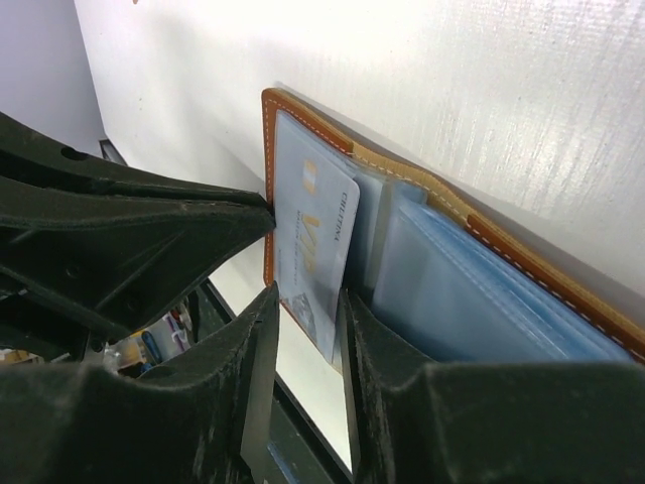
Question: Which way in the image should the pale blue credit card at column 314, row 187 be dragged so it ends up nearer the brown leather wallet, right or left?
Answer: Right

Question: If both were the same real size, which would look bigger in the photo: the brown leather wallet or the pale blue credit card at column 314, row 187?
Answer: The brown leather wallet

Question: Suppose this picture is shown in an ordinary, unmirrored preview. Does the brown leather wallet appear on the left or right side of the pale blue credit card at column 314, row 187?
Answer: Right

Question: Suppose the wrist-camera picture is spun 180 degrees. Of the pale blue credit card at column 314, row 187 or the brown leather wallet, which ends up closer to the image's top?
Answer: The brown leather wallet

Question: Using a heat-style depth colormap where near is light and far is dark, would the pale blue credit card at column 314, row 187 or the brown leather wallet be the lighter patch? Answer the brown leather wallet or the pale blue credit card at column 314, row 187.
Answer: The brown leather wallet

